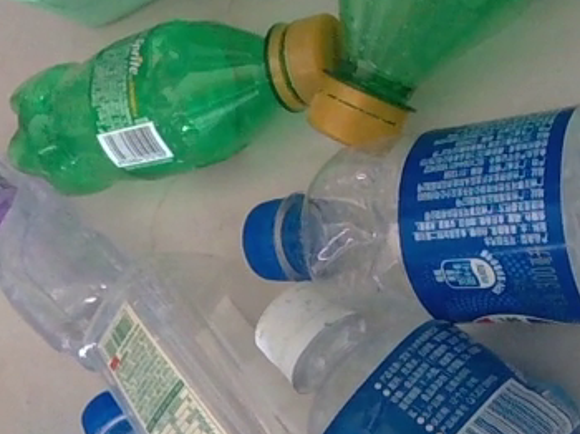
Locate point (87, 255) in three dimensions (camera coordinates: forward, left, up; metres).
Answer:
(0.290, 0.093, -0.018)

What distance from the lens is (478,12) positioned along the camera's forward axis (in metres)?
0.192

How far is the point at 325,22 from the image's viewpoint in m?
0.226

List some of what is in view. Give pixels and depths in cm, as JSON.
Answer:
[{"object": "pale label", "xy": [148, 380], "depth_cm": 22.7}]

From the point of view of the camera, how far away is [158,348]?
0.226 metres

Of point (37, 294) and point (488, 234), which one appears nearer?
point (488, 234)

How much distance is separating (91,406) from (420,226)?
182 millimetres

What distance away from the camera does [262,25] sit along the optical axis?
0.931ft

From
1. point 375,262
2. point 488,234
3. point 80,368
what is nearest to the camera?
point 488,234

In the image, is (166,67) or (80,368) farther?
(80,368)

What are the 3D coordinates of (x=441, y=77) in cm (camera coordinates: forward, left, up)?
(23.5, -5.1, 4.8)

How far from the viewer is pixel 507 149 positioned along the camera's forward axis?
0.545 feet

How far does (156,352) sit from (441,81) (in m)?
0.137

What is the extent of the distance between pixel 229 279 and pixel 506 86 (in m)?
0.133

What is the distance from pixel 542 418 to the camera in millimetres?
168

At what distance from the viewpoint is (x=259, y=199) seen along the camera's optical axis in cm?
27.9

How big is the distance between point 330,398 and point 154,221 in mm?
159

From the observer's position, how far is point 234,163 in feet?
0.943
